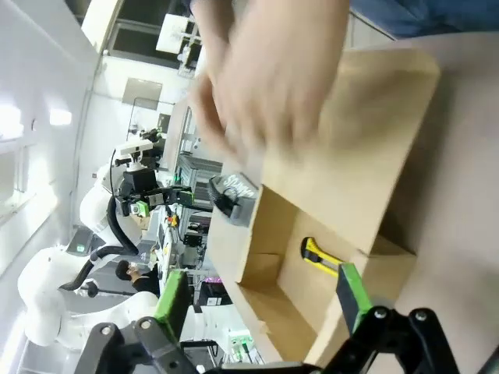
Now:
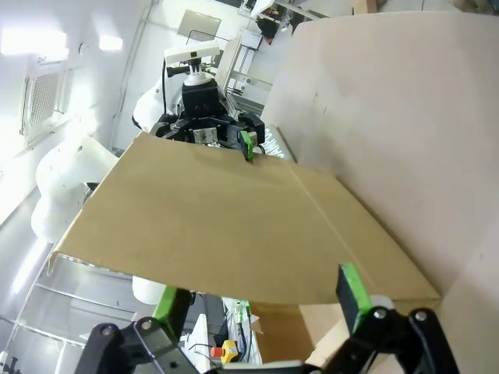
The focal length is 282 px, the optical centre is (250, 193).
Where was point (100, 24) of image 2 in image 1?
[49, 99]
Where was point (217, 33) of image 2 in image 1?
[160, 98]
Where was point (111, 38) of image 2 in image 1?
[60, 112]
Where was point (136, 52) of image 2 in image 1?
[84, 125]
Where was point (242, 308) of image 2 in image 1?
[239, 346]
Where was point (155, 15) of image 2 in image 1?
[99, 86]
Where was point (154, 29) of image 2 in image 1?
[100, 100]
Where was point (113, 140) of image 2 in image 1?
[72, 218]
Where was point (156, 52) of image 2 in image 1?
[103, 124]
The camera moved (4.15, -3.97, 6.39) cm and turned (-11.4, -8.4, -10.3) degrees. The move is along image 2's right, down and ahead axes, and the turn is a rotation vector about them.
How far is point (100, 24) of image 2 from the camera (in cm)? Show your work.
Same point in image 1: (49, 99)
Lens distortion: too large to triangulate
Depth ≈ 278.5 cm
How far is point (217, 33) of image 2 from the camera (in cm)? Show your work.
Same point in image 1: (160, 98)
Lens distortion: too large to triangulate
Depth ≈ 490.3 cm
